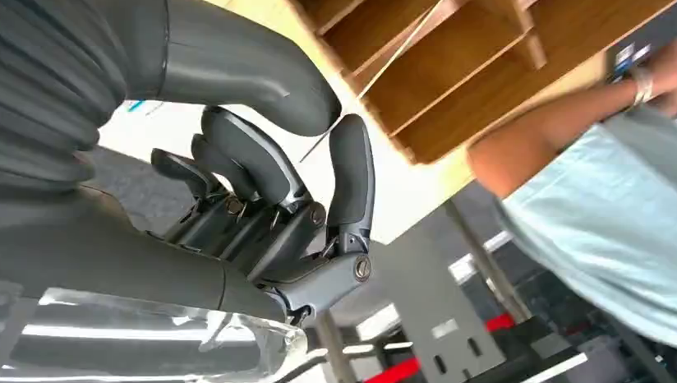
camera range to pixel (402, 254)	112.0 cm
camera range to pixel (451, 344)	91.1 cm
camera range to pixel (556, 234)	40.4 cm
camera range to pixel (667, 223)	33.5 cm
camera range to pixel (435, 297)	99.8 cm
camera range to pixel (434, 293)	100.5 cm
